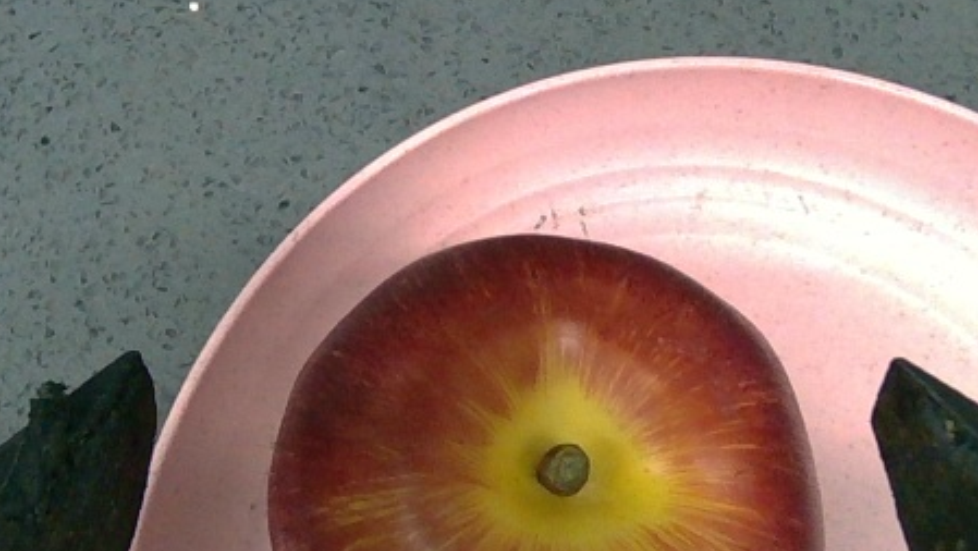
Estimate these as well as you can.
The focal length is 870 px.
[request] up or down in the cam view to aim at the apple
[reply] It's down.
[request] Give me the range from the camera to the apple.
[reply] I'd estimate 10.2 cm.
